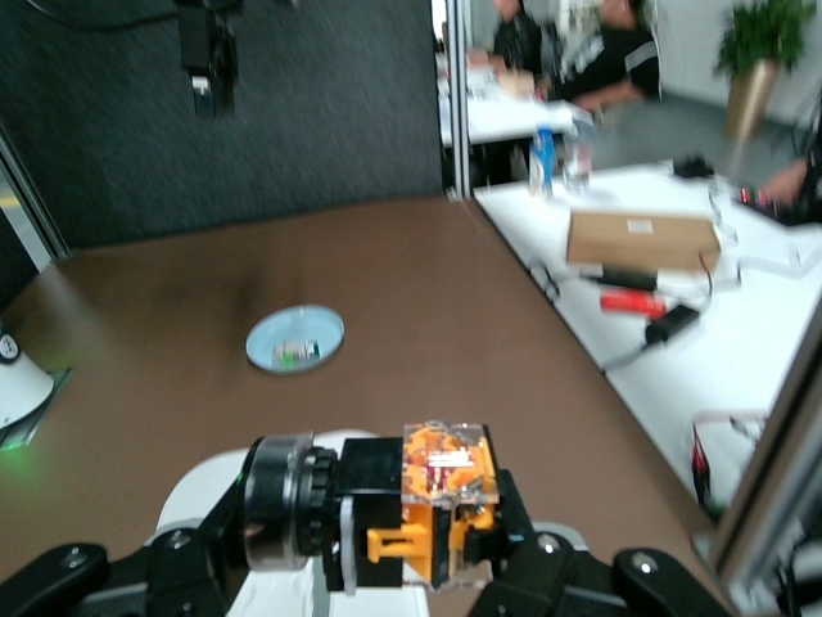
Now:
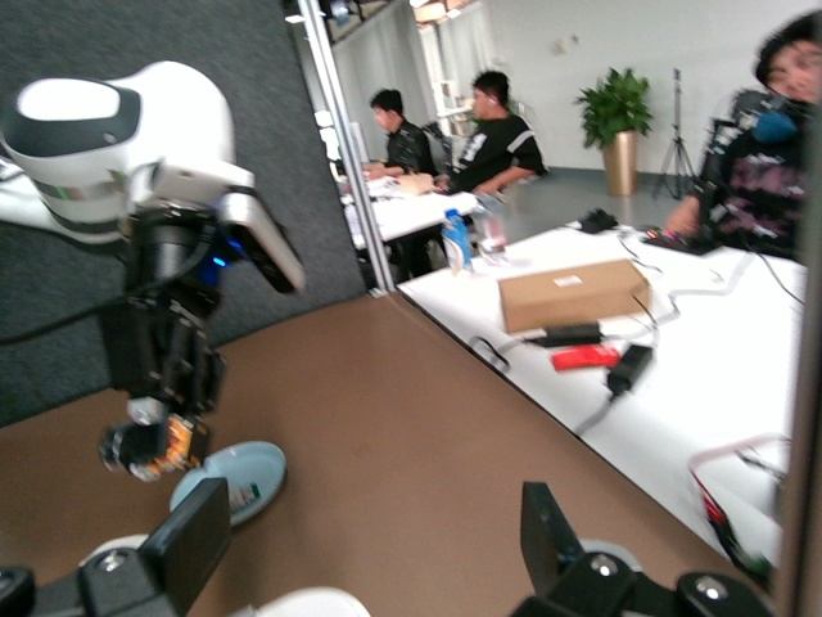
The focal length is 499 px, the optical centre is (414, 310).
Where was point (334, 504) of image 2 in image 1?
[379, 375]
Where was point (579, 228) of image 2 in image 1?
[671, 172]
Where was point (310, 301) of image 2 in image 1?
[387, 190]
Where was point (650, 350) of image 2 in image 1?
[697, 313]
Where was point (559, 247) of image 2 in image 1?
[643, 187]
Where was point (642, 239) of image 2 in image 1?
[733, 198]
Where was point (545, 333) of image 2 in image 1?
[602, 273]
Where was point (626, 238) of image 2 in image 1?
[716, 192]
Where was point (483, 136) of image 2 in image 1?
[601, 46]
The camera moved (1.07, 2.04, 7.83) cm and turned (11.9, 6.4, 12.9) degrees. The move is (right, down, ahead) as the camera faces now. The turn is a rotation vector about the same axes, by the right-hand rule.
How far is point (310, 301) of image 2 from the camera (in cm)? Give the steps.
Match in image 1: (387, 190)
Lens distortion: small
Without the rotation = (387, 190) rotated by (-11.9, -6.4, -12.9) degrees = (318, 309)
Shift in x = 318 - 310 = 8 px, too small to triangulate
Depth: about 145.0 cm
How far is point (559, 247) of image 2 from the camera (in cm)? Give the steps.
Match in image 1: (643, 187)
Lens distortion: small
Without the rotation = (643, 187) rotated by (-11.9, -6.4, -12.9) degrees = (553, 257)
Shift in y = 257 - 247 = 10 px
Pixels from centre = 257 - 310 = -53 px
Depth = (focal length * move down - pixels from centre * move ahead) / shift = (499 * 2.04 - (-53) * 7.83) / 10 = (1017.96 - (-414.99)) / 10 = 1432.95 / 10 = 143.3 cm
